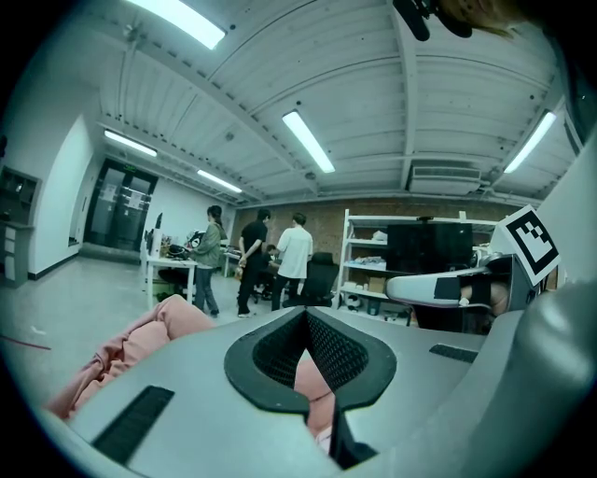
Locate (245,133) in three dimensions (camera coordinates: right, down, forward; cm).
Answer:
(-94.1, -174.8, 193.1)

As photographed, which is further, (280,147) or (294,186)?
(294,186)

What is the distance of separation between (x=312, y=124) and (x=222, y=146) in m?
1.769

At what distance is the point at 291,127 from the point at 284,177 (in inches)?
76.74

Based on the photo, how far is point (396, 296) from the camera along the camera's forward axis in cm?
11.4

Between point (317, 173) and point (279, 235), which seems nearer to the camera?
point (317, 173)

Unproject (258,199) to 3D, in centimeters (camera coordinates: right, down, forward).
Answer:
(-139.7, -125.3, 431.7)

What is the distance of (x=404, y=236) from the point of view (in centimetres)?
181.5

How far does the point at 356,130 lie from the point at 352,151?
46.5cm

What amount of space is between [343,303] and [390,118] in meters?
3.036

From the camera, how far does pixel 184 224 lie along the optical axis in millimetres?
3734

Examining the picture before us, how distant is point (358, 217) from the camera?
2359 mm

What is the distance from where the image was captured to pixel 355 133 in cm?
172.4

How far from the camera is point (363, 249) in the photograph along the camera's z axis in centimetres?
279.1

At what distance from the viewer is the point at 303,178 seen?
2.915 meters

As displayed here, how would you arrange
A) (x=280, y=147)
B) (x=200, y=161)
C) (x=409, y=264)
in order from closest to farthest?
(x=409, y=264)
(x=280, y=147)
(x=200, y=161)

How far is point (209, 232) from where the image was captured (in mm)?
1535

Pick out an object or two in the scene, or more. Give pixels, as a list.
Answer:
- pink seat (140,341)
